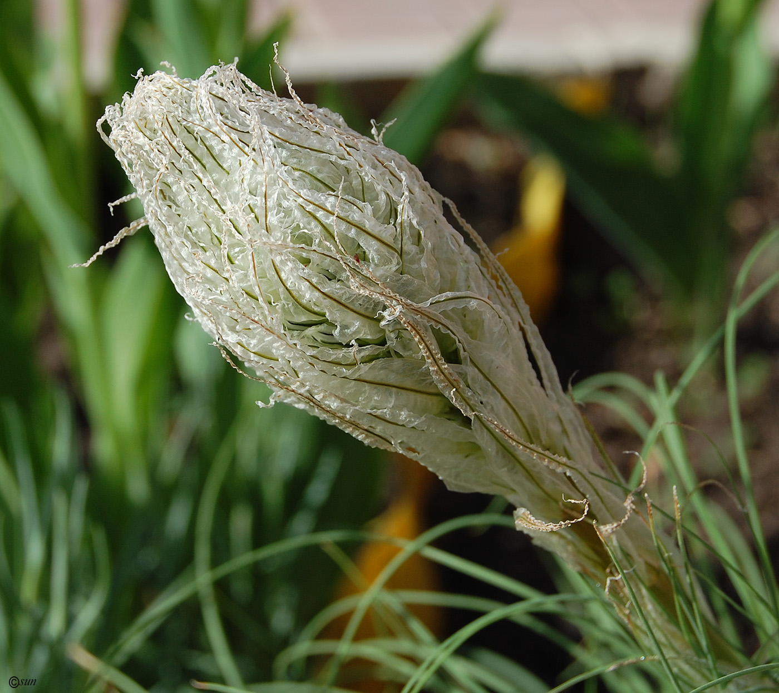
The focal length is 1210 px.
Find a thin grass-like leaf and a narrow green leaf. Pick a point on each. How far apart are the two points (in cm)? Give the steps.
Thin grass-like leaf: at (204, 566), depth ≈ 22.7 cm
Narrow green leaf: at (600, 172), depth ≈ 35.1 cm
Offset in the image plane ≈ 13.3 cm
Depth offset = 35.1 - 22.7 = 12.4 cm
Straight-line distance = √(offset in the image plane² + depth offset²) = √(13.3² + 12.4²) = 18.2 cm
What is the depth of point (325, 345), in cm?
14.1
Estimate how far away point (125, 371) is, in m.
0.278
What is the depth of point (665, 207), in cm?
35.4
